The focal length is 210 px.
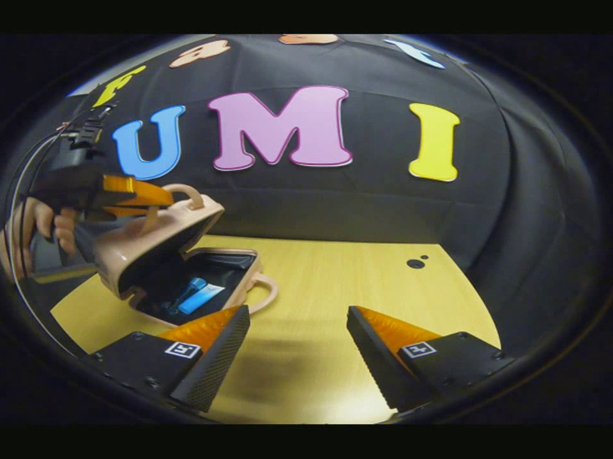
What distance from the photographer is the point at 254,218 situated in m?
0.620

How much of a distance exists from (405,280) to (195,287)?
20.80 inches

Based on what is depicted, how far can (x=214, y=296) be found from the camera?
414mm

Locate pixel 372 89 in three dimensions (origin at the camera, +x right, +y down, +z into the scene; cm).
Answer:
(18.6, -42.9, 40.3)

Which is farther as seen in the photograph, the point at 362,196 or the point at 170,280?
the point at 362,196

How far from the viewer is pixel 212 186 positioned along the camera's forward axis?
1.836ft

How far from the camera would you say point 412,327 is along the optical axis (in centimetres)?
10.1

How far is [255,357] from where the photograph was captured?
275 mm

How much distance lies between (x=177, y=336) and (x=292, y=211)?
529 millimetres

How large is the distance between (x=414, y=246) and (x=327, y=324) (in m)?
0.450

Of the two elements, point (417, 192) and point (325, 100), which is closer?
point (325, 100)

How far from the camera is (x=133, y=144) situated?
0.448 metres

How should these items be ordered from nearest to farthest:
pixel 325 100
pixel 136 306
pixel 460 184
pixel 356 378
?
1. pixel 356 378
2. pixel 136 306
3. pixel 325 100
4. pixel 460 184

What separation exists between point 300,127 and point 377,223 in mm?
384

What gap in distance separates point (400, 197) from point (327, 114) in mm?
330

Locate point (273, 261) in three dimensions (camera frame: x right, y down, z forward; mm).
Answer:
(-92, 101, 558)

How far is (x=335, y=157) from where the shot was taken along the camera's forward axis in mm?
496

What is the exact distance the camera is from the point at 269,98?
43.5 centimetres

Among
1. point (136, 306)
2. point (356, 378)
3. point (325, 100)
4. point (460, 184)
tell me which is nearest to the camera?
point (356, 378)

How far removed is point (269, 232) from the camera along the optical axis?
646mm

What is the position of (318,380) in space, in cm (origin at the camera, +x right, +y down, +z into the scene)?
(2.4, 26.8, 23.5)

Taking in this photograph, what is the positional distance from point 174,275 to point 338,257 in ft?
1.528

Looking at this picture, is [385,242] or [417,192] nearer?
[417,192]
